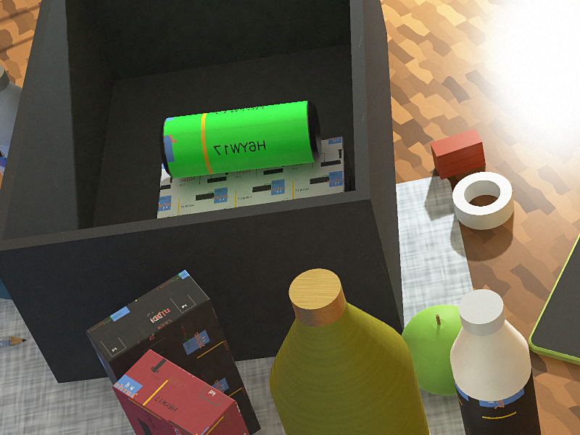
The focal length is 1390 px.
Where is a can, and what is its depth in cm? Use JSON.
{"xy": [241, 139], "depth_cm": 117.8}
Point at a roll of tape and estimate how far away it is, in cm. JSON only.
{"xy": [487, 212], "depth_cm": 119.5}
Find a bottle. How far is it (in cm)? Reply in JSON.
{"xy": [492, 370], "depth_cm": 94.2}
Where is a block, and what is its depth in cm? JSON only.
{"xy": [457, 154], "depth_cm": 124.3}
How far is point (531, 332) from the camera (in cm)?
111.4
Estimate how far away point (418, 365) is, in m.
1.062
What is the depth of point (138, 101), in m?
1.424
